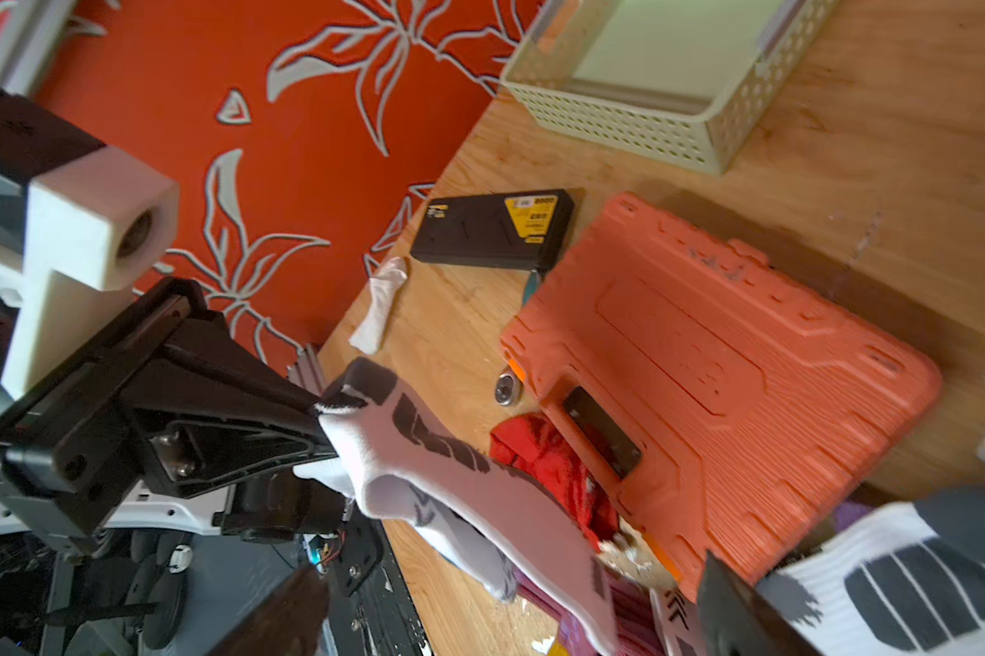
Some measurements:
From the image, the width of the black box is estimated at 97 mm.
